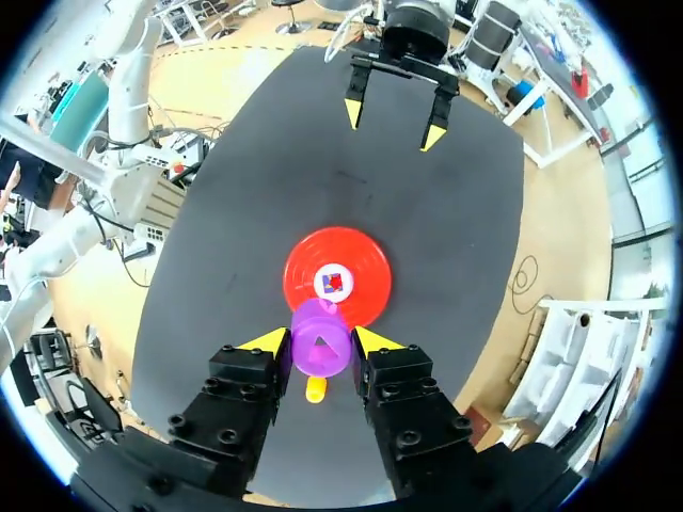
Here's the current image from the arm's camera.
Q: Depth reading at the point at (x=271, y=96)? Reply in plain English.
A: It's about 406 mm away.
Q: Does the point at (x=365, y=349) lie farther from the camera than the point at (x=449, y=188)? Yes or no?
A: no
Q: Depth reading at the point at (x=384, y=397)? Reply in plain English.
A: The camera is 66 mm from the point at (x=384, y=397).
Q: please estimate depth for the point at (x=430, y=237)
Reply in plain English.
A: I'd estimate 360 mm.
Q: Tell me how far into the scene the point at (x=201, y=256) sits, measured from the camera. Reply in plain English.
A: Roughly 381 mm from the viewpoint.
